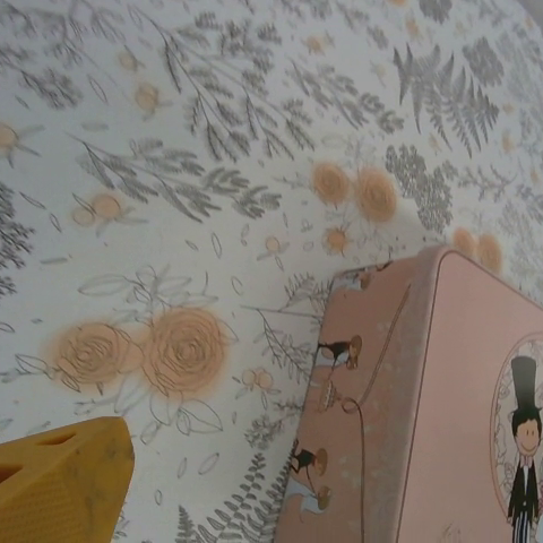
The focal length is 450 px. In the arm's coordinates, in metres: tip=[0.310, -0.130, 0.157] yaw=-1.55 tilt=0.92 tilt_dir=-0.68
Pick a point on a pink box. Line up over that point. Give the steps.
Pink box: pixel (439, 362)
Spot straight below the gripper: (140, 402)
Offset right in the picture ≈ 0.111 m
Offset up in the picture ≈ 0.017 m
Picture right, in the arm's axes = (cos(yaw), sin(yaw)) = (cos(-1.55), sin(-1.55)) = (0.021, -1.000)
Picture up, in the arm's axes = (-sin(yaw), cos(yaw)) = (1.000, 0.021)
Move = offset right × picture right + offset up × picture up = 0.111 × (0.021, -1.000) + 0.017 × (1.000, 0.021) = (0.019, -0.111) m
Target = tip + move = (0.310, -0.130) + (0.019, -0.111) = (0.329, -0.241) m
Distance to move = √(0.019² + (-0.111)²) = 0.113 m
Lined up already (within 0.02 m)? 0.113 ≥ 0.02, so no
